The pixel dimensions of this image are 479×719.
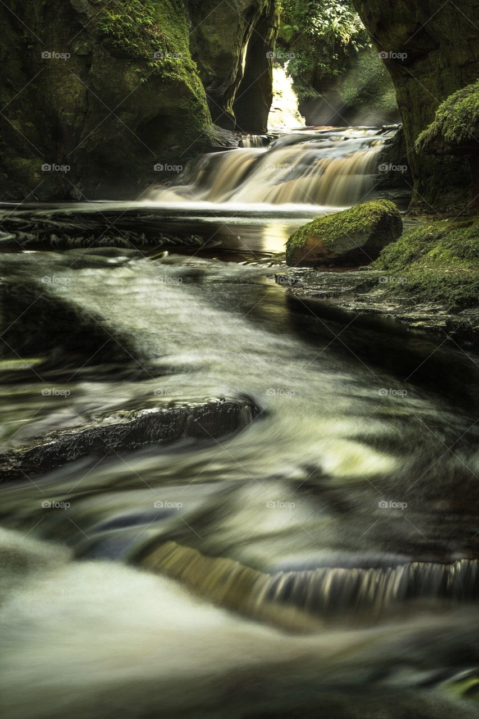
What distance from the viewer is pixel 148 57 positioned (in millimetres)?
13039

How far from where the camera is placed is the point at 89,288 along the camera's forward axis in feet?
21.1

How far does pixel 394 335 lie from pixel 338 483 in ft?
7.43

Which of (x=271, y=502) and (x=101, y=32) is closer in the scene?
(x=271, y=502)

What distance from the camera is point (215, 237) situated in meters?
9.27

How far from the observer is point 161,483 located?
304 centimetres

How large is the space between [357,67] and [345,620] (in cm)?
2435

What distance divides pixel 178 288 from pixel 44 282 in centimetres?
136

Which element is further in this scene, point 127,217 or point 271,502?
point 127,217

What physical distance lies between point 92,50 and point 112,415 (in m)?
11.6

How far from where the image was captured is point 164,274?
7223 mm

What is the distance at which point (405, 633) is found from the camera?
205 centimetres

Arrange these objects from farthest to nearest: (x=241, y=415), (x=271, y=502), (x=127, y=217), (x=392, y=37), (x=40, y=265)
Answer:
(x=127, y=217), (x=392, y=37), (x=40, y=265), (x=241, y=415), (x=271, y=502)

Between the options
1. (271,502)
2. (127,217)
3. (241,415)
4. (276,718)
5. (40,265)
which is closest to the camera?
(276,718)

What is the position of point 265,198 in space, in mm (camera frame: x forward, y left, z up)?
(12695, -523, 3186)

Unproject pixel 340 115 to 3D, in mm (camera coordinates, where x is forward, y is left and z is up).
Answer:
(23766, -3727, 9046)

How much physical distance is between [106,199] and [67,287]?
8.07 m

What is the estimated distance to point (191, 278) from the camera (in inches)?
276

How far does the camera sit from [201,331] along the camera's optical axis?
5305mm

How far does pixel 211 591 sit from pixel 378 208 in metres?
5.31

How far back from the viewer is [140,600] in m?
2.26

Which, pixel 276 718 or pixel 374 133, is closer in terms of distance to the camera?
pixel 276 718

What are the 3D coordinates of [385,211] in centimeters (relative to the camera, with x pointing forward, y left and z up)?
(679, -155, 157)
